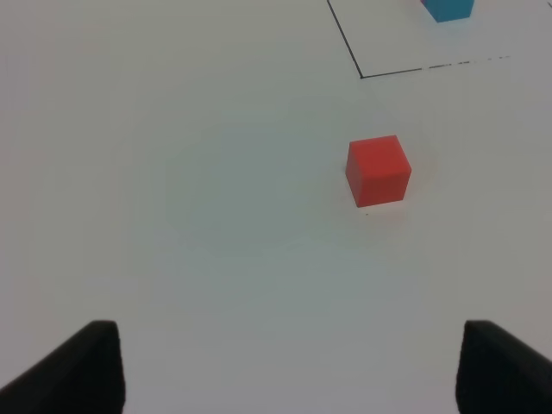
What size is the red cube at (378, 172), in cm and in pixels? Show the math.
Real span ≈ 5.6 cm
Opposite edges: (373, 138), (383, 203)
Span in the image = √((383 − 373)² + (203 − 138)²) = 66 px
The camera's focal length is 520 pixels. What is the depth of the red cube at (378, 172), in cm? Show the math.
Depth = focal length × real span ÷ span in the image = 520 × 5.6 ÷ 66 = 44.1 cm
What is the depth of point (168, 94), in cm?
56.9
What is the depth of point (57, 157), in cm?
51.1
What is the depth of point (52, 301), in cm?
40.3
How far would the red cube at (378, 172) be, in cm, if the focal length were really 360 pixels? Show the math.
Depth = focal length × real span ÷ span in the image = 360 × 5.6 ÷ 66 = 30.5 cm
